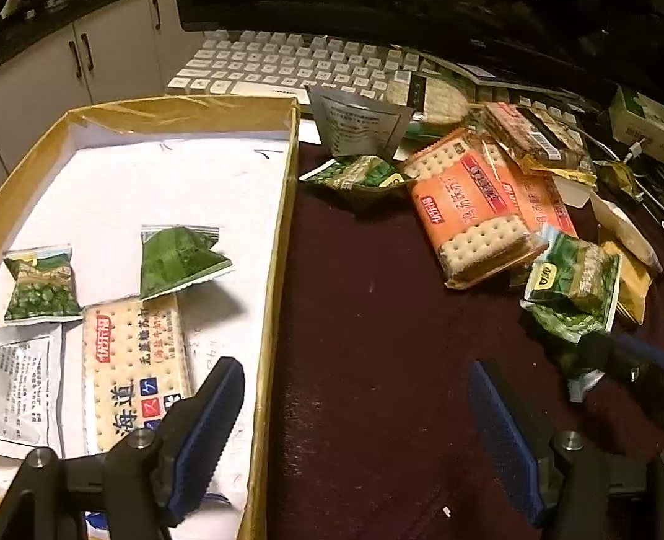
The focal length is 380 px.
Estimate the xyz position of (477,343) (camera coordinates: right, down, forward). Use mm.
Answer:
(79, 40, 196)

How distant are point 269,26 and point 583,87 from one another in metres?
0.370

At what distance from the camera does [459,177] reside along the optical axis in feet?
0.773

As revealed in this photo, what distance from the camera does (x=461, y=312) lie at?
0.208 metres

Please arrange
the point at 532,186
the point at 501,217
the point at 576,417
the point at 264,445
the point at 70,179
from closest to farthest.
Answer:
the point at 264,445 < the point at 576,417 < the point at 501,217 < the point at 532,186 < the point at 70,179

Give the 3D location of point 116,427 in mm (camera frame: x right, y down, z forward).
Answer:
(-93, 67, 134)

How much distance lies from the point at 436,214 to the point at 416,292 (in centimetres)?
5.4

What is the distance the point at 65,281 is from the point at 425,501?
22.7 centimetres

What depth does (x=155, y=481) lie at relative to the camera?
0.210 ft

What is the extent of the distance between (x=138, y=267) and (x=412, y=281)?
0.551ft

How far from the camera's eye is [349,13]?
13.35 inches

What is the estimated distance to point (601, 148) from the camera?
0.308 meters

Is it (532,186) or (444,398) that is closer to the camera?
(444,398)

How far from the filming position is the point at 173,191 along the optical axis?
25.9cm

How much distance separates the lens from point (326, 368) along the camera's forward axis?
0.606ft

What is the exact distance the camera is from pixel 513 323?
0.204m

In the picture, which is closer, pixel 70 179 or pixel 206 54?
pixel 70 179
